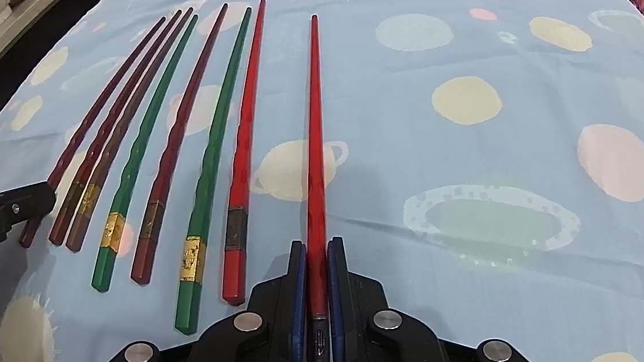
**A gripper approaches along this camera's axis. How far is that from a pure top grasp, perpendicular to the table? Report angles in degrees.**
36°

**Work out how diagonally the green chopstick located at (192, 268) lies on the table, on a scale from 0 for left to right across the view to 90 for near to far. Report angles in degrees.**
87°

